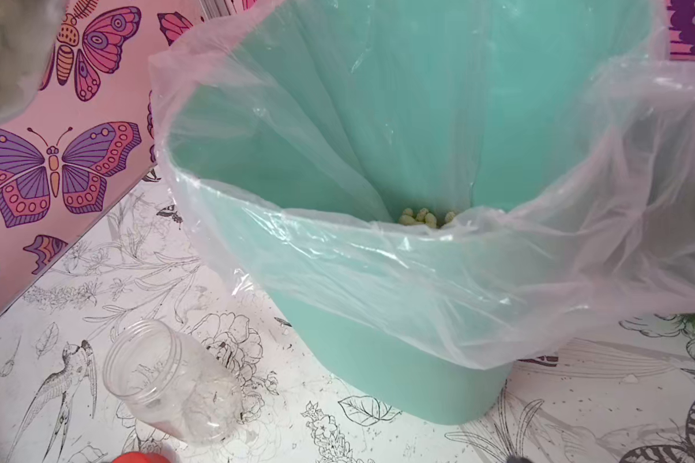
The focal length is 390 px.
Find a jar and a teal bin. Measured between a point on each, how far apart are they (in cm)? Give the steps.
Jar: pixel (175, 388), depth: about 30.4 cm
Teal bin: pixel (402, 86), depth: about 31.5 cm
Offset in the image plane: about 28.8 cm
Depth offset = 31.5 - 30.4 = 1.1 cm
Straight-line distance = sqrt(offset in the image plane^2 + depth offset^2) = sqrt(28.8^2 + 1.1^2) = 28.8 cm
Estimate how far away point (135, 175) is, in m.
0.760
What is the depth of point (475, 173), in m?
0.341
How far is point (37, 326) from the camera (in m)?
0.549
